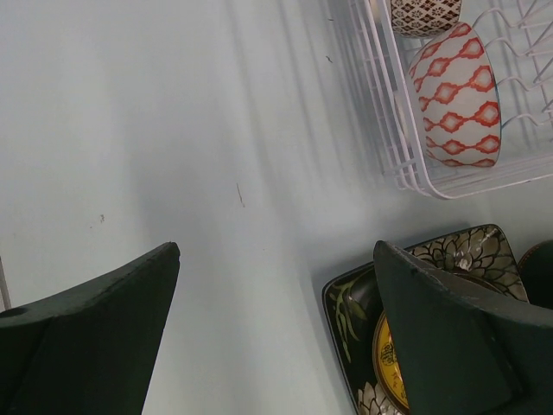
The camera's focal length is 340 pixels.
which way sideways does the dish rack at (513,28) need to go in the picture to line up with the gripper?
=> Left
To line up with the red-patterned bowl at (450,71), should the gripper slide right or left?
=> Right
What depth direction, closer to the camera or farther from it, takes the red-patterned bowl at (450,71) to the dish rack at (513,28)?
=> Farther
